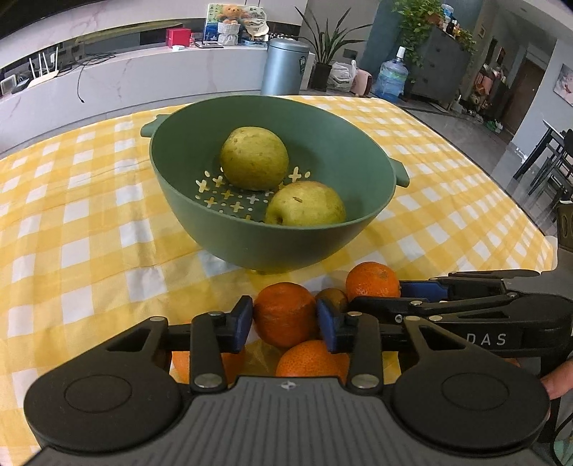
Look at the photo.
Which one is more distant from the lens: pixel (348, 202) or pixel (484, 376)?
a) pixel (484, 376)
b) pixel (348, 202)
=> b
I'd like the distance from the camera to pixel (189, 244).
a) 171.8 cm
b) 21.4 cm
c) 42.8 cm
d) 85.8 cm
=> b
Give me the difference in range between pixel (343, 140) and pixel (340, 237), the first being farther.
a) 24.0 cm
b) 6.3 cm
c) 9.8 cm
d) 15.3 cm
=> c
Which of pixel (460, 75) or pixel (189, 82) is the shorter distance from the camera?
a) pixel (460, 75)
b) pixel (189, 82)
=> b
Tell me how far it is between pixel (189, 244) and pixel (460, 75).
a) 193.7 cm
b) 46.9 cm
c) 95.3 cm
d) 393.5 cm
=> d
